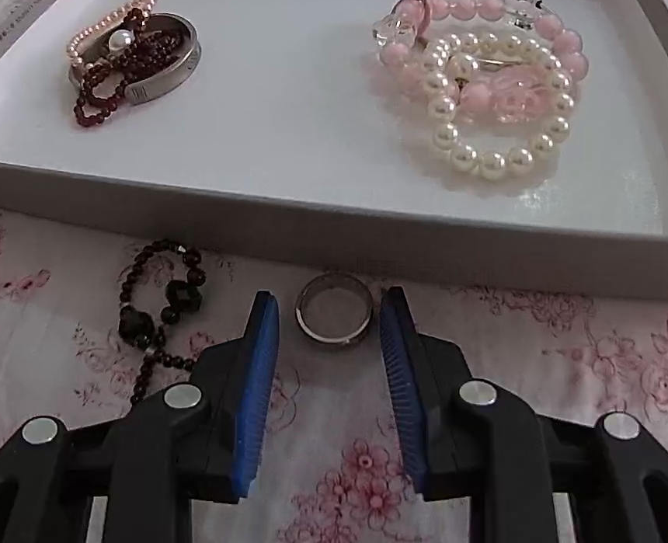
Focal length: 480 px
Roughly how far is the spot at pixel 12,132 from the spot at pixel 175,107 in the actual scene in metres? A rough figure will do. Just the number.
0.09
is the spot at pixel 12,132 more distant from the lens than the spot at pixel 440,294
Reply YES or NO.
YES.
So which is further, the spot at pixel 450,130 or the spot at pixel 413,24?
spot at pixel 413,24
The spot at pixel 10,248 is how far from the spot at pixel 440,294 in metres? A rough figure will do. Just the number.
0.15
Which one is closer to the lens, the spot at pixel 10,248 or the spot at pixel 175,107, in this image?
spot at pixel 10,248
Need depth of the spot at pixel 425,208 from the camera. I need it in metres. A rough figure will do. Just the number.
0.15
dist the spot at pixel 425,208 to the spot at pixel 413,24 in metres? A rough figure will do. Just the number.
0.09
